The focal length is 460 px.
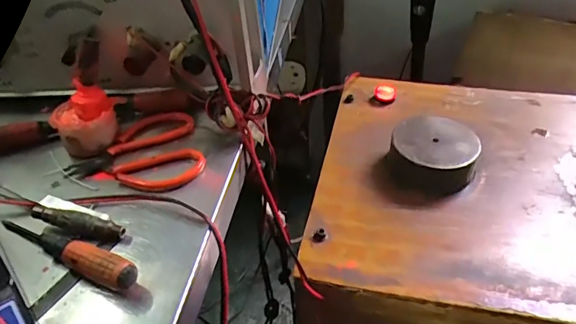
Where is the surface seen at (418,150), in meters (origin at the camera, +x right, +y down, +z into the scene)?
(0.139, -0.013, 0.495)

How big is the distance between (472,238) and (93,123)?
0.360m

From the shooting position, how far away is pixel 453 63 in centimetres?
115.4

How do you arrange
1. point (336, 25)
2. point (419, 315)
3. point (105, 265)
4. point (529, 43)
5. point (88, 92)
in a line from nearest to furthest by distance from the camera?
point (105, 265) < point (88, 92) < point (419, 315) < point (529, 43) < point (336, 25)

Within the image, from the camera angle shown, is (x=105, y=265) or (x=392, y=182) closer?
(x=105, y=265)

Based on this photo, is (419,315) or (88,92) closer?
(88,92)

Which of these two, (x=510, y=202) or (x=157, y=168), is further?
(x=510, y=202)

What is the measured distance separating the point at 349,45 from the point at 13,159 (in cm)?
119.3

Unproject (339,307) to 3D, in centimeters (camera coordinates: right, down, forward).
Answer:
(4.9, 13.7, 43.7)

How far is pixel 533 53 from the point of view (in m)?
1.035

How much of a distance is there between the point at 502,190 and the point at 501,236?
0.069 m

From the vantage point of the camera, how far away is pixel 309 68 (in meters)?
1.269

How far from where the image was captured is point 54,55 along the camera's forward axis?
428 millimetres

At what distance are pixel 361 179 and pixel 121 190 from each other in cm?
26.3

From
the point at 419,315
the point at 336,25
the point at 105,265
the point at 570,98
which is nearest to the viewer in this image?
the point at 105,265

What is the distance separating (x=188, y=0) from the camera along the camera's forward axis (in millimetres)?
337

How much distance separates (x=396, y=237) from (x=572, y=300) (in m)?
0.155

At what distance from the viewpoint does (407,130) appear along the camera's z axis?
0.520 m

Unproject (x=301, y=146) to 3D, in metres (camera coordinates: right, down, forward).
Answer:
(0.041, -0.046, 1.386)

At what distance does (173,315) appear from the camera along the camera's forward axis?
0.901 feet

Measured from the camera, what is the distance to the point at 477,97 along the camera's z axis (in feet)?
2.083

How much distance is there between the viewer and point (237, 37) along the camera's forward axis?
0.366m

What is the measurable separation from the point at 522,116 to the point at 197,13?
45.7 centimetres
